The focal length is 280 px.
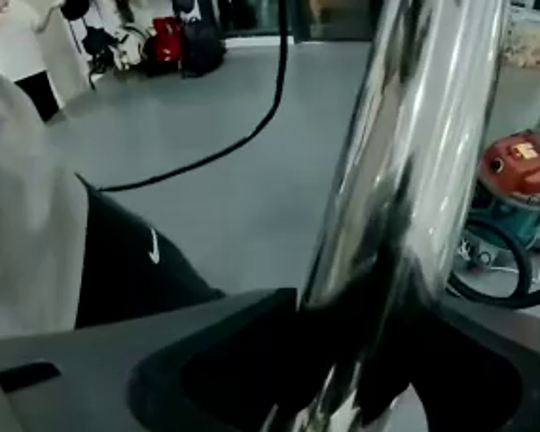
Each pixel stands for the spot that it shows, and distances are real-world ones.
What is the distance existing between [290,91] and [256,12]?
1.312 metres

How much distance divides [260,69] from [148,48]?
105.6cm

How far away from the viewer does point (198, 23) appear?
2207 millimetres

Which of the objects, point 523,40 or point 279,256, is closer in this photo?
point 279,256

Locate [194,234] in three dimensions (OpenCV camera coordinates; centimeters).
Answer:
(-31.8, 7.8, 125.9)

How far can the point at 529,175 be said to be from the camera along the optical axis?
1.940 feet

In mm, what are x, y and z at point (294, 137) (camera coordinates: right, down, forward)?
(126, -434, 1562)

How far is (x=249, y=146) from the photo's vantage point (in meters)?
1.582

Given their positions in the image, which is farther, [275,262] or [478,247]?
[275,262]

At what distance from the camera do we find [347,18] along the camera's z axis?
2.284 meters

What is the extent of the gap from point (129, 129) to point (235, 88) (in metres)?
0.824

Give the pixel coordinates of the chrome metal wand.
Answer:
[419,118]

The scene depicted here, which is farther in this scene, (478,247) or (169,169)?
(169,169)

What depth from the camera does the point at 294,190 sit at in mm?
1308

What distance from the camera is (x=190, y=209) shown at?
135.7cm

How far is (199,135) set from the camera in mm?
1744

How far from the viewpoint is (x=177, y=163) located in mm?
1602

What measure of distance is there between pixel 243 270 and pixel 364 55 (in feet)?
7.065
